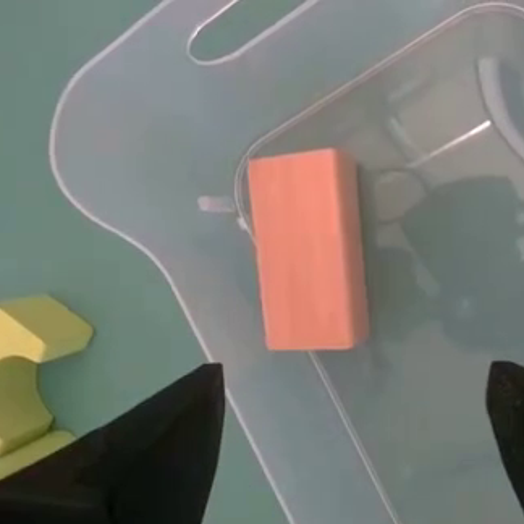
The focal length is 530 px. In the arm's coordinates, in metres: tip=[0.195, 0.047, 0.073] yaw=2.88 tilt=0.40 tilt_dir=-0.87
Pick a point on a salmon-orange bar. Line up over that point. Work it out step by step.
Salmon-orange bar: pixel (304, 249)
Spot straight below the gripper: (410, 316)
Offset right in the picture: about -0.027 m
Offset up in the picture: about 0.025 m
Picture right, in the arm's axes = (cos(yaw), sin(yaw)) = (cos(2.88), sin(2.88)) = (-0.966, 0.259)
Picture up, in the arm's axes = (-sin(yaw), cos(yaw)) = (-0.259, -0.966)
Move = offset right * picture right + offset up * picture up = -0.027 * (-0.966, 0.259) + 0.025 * (-0.259, -0.966) = (0.020, -0.031) m
New position = tip + move = (0.195, 0.047) + (0.020, -0.031) = (0.215, 0.016) m
Length of the move = sqrt(0.020^2 + (-0.031)^2) = 0.037 m
Lined up before moving (within 0.02 m)? 0.037 >= 0.02, so no
